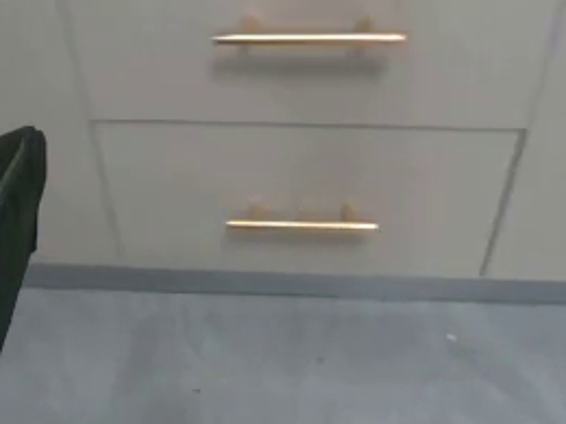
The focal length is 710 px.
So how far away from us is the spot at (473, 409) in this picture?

about 0.793 meters

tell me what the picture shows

it shows pale cabinet drawers with gold bar handles above a grey floor, with a dark object poking in at the left edge.

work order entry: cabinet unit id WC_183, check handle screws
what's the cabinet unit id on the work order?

WC_183

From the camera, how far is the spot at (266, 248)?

about 0.848 meters

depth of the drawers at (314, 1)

about 0.579 meters

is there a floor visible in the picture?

yes, a grey floor runs along the bottom of the picture.

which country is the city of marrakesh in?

marrakesh is in morocco.

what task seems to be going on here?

maybe getting ready to open a drawer

